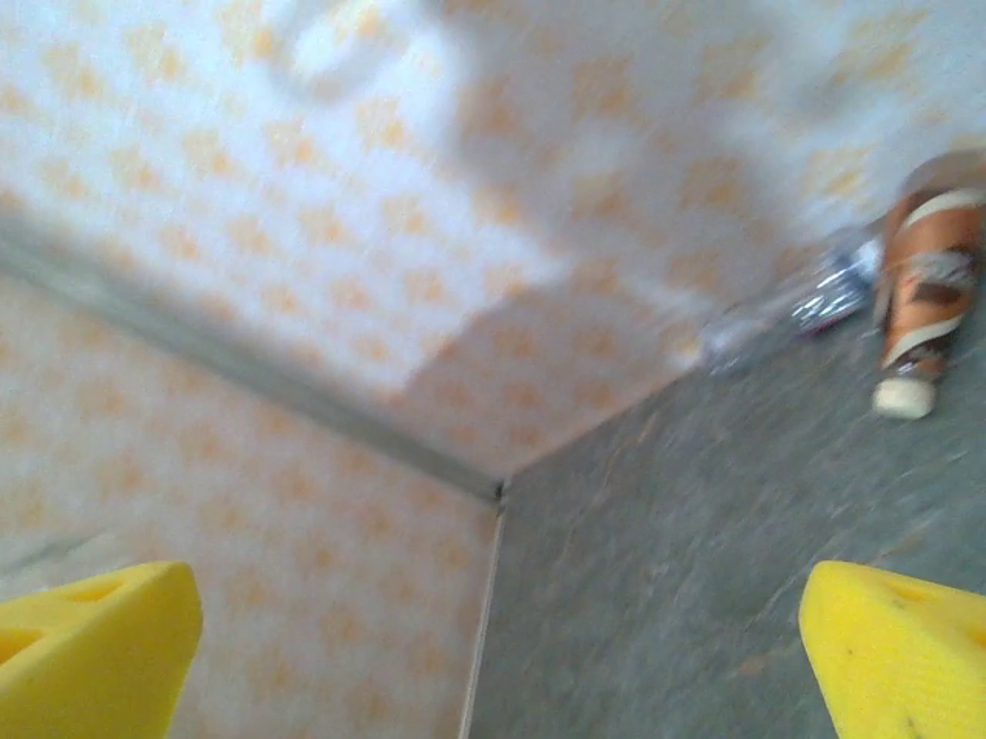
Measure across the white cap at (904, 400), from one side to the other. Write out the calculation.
Actual span ≈ 2.8 cm
Opposite edges: (902, 417), (907, 377)
Apparent span = √((907 - 902)² + (417 - 377)²) = 40 px
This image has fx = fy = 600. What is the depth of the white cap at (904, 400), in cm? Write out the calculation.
Distance from the camera = focal length · actual span / apparent span = 600 · 2.8 / 40 = 42.0 cm
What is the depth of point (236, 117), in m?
0.540
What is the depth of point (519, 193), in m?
0.547
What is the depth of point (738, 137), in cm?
47.2
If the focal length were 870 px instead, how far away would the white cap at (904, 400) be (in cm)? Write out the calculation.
Distance from the camera = focal length · actual span / apparent span = 870 · 2.8 / 40 = 60.9 cm
